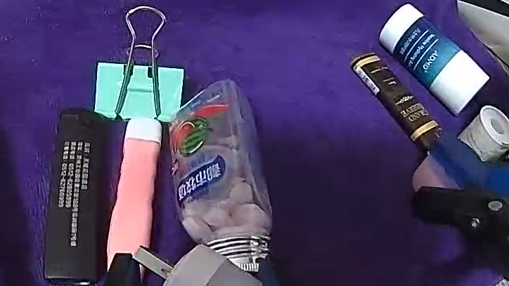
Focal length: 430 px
Q1. Does a band rising from the image's bottom edge touch the green binder clip at 139,86 before it touches the black stick at 71,193?
A1. no

Q2. Does moving the pink pen at 133,189 to the image centre require increasing its x-coordinate?
A2. yes

Q3. Looking from the bottom of the picture upward, is the pink pen at 133,189 seen earlier than the green binder clip at 139,86?
A3. yes

